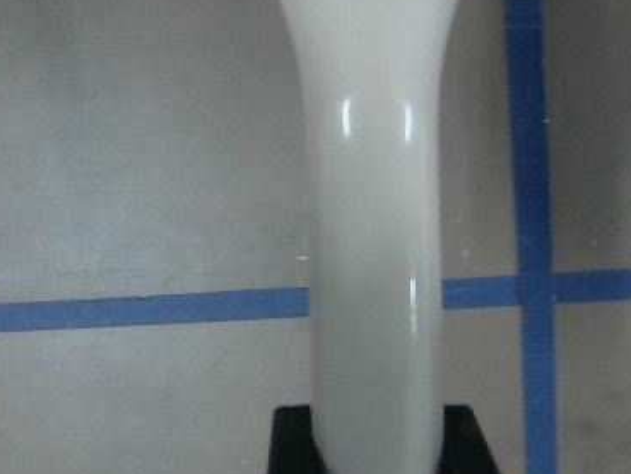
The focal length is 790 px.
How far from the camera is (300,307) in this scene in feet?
0.803

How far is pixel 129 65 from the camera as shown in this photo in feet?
0.727

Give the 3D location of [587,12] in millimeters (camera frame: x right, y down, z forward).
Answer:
(72, -59, 206)

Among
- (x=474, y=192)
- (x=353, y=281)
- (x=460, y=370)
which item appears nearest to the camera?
(x=353, y=281)

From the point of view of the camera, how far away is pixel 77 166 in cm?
23.4

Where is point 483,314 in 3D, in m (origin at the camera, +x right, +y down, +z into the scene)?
(0.050, 0.023, 0.240)

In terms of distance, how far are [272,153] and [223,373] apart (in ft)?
0.246

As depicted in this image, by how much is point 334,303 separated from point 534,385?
0.468ft

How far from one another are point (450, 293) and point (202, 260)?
0.075m

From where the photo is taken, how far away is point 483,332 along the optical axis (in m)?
0.242

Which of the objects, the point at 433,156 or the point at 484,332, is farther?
the point at 484,332

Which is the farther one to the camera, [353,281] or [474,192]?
[474,192]

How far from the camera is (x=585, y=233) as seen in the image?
0.228 meters

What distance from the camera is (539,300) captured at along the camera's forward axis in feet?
0.777

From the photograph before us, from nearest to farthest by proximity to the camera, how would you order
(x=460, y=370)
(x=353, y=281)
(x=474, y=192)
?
(x=353, y=281) < (x=474, y=192) < (x=460, y=370)

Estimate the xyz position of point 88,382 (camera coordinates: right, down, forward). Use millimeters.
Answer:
(-74, 47, 261)

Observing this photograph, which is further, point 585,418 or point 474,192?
point 585,418

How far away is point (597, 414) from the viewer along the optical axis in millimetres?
249

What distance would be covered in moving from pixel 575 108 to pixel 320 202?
119 millimetres

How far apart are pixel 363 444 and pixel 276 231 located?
0.379 feet

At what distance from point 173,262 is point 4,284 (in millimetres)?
56

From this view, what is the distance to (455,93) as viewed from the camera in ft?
0.710

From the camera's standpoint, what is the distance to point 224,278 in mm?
243
